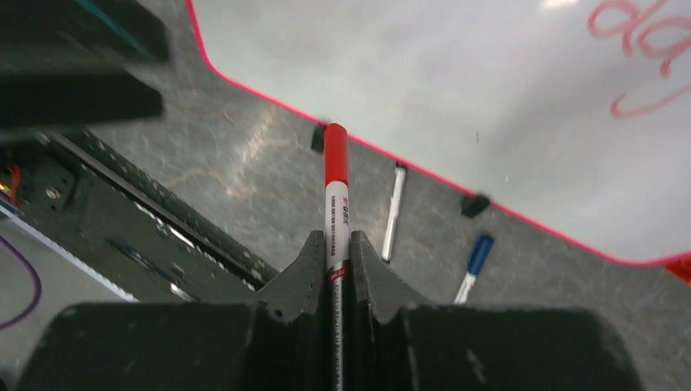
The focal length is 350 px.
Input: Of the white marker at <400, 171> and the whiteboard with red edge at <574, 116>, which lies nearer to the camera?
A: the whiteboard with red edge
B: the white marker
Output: A
